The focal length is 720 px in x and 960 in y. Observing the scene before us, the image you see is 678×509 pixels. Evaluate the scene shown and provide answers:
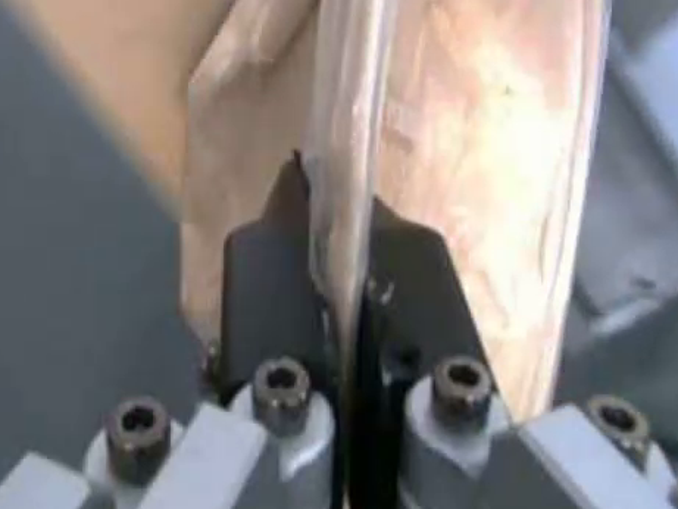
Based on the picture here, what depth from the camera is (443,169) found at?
18.6 cm

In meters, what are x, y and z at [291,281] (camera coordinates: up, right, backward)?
(-0.003, -0.008, -0.119)

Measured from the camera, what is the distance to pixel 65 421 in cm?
28.9

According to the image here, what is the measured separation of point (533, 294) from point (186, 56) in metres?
0.33

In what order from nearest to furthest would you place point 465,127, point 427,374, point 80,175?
point 427,374 < point 465,127 < point 80,175

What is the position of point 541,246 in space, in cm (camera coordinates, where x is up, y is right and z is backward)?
(0.2, 5.4, -20.3)

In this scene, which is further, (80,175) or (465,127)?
(80,175)

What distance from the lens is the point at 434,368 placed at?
10.4cm

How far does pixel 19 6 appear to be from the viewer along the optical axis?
14.49 inches

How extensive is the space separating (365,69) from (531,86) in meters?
0.09

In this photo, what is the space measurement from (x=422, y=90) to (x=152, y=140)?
26.6cm

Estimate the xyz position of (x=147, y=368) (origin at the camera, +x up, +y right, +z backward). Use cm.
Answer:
(-4.1, -9.2, -33.7)

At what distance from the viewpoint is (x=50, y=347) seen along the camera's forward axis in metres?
0.30

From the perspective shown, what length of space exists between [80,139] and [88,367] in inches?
3.99

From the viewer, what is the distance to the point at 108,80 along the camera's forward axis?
40.1 cm

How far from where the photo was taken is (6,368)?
277 millimetres

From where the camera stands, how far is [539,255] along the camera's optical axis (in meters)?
0.20

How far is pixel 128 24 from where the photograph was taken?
44.0cm

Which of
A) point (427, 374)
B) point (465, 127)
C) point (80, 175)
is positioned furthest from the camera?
point (80, 175)

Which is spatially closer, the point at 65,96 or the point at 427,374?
the point at 427,374

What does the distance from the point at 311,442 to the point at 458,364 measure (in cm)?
2.3

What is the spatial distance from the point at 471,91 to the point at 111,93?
273 mm
